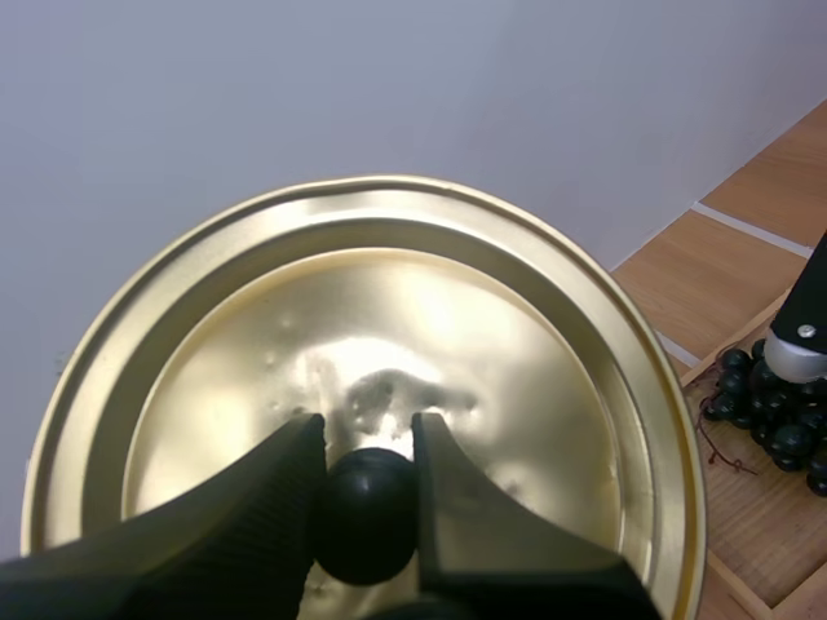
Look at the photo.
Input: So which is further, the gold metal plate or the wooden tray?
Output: the wooden tray
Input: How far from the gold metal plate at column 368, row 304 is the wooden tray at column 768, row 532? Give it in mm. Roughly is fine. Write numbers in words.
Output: three hundred seventy-six millimetres
